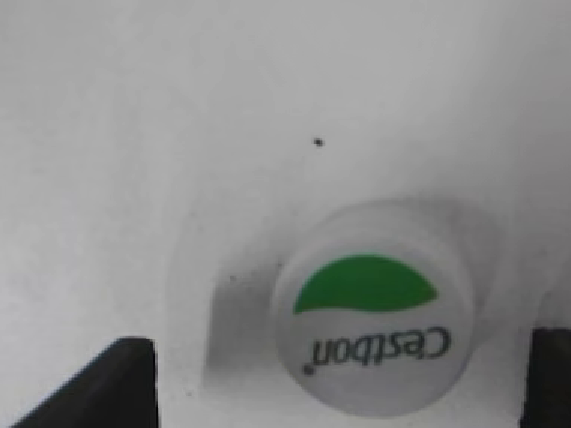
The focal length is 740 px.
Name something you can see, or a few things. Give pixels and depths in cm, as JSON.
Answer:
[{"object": "cap", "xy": [376, 307], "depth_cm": 10.8}]

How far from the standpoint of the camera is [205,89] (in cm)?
11.4

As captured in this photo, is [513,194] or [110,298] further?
[110,298]

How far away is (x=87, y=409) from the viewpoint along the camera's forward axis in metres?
0.10

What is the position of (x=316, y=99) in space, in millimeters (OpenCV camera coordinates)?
(5, -17, 110)

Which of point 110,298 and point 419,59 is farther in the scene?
point 110,298

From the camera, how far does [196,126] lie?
0.12 metres

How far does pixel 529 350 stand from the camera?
113 mm

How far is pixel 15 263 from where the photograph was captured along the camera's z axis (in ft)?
0.43

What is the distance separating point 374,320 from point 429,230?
1.6 centimetres

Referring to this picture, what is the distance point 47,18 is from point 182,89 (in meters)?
0.02

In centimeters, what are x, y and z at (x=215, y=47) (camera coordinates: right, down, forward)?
(-1.0, -2.5, 11.2)

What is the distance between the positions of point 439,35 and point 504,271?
0.120ft

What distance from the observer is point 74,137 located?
0.402 feet

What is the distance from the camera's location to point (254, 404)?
128 millimetres

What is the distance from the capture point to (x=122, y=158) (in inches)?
4.77
